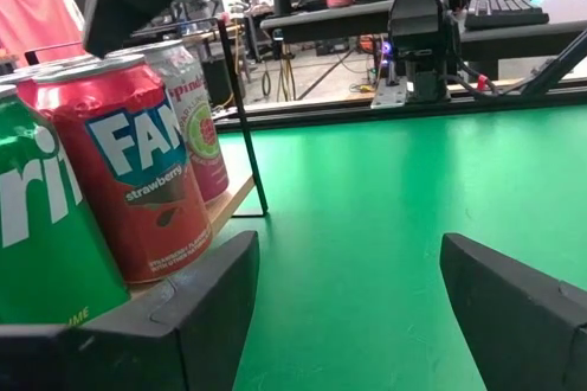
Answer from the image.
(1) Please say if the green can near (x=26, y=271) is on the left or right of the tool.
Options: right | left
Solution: left
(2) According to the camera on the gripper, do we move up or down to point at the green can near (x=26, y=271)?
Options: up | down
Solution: down
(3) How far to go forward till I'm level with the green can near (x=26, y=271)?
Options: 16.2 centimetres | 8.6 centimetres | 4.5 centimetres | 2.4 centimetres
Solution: 2.4 centimetres
